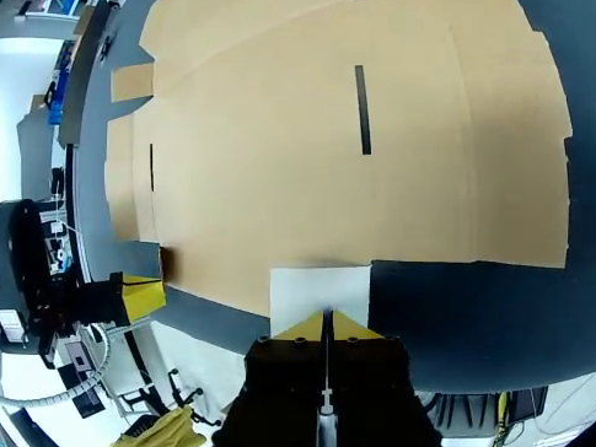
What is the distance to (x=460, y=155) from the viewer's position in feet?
0.275

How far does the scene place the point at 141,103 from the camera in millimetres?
218

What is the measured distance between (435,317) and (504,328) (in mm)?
34

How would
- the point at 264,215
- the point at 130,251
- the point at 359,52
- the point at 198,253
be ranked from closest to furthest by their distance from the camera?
the point at 359,52, the point at 264,215, the point at 198,253, the point at 130,251

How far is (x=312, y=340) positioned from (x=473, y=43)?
0.137 metres

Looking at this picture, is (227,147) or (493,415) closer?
(227,147)

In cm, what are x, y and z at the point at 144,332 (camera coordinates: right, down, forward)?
(-176.5, 119.7, 235.7)

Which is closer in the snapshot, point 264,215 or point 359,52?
point 359,52

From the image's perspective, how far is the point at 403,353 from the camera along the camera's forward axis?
71mm

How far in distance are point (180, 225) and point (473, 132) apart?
0.197m

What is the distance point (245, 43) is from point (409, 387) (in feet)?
0.642

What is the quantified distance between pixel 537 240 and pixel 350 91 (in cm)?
10.4

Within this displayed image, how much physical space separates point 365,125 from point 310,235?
0.187 ft

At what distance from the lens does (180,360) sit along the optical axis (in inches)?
76.67

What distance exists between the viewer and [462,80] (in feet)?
0.254

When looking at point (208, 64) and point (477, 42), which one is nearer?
point (477, 42)

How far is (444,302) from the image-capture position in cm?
9.4

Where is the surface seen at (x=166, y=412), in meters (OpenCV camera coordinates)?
(-1.201, 1.600, 1.577)

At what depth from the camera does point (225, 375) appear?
1.551 m

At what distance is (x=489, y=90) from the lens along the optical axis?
7.2 cm

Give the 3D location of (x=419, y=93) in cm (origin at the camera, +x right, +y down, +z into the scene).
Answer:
(4.9, -5.4, 8.9)

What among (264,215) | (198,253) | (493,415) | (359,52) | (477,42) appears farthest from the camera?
(493,415)

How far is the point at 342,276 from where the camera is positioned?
10.9 cm
